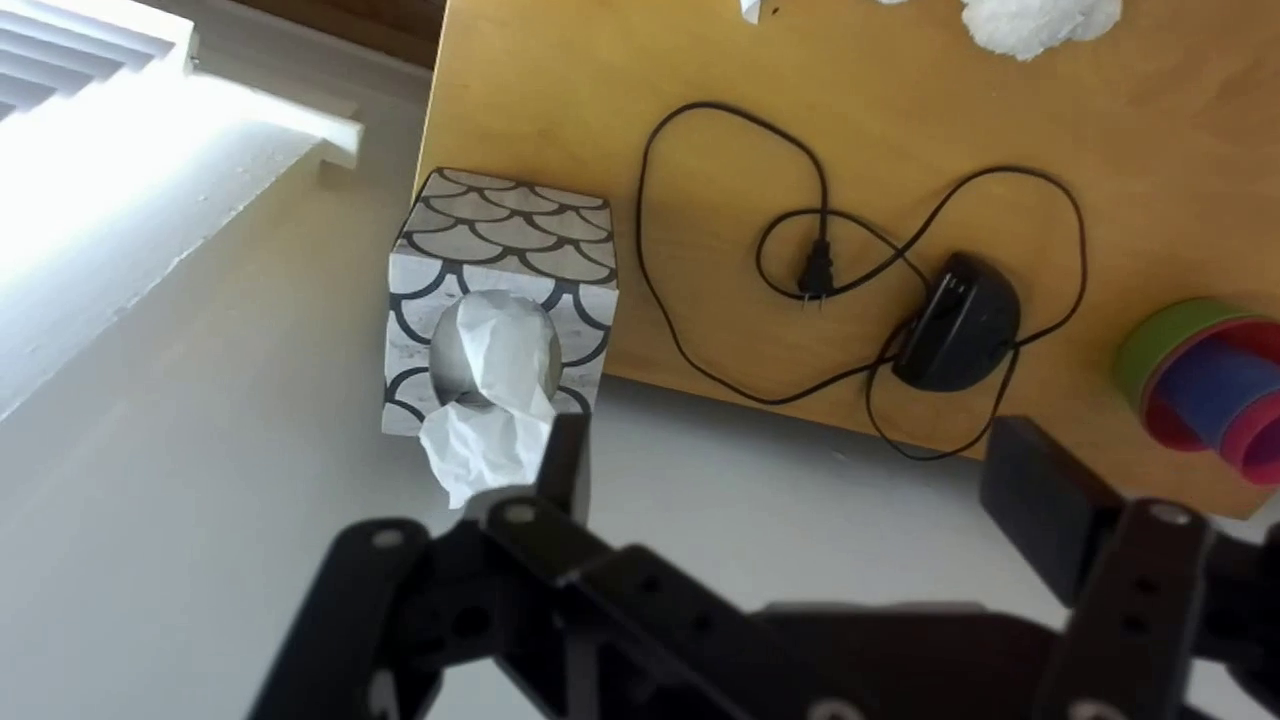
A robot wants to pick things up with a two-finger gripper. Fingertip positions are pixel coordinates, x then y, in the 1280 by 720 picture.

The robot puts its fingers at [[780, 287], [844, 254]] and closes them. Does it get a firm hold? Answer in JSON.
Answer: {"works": true}

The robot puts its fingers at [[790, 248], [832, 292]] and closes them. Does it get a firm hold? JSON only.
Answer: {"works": false, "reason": "slips"}

